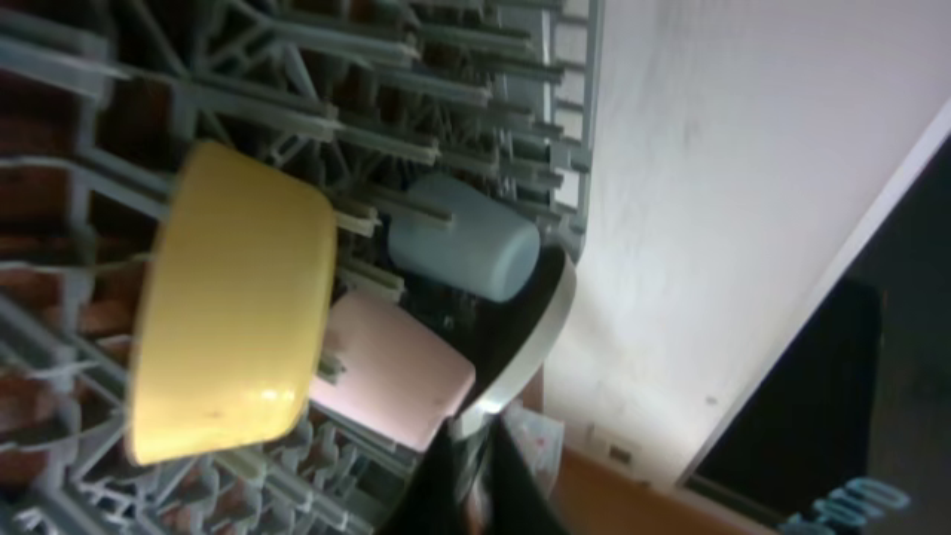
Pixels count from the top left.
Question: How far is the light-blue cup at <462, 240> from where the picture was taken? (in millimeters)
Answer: 304

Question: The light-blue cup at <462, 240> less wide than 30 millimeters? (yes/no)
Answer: No.

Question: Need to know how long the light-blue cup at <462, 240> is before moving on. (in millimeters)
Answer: 100

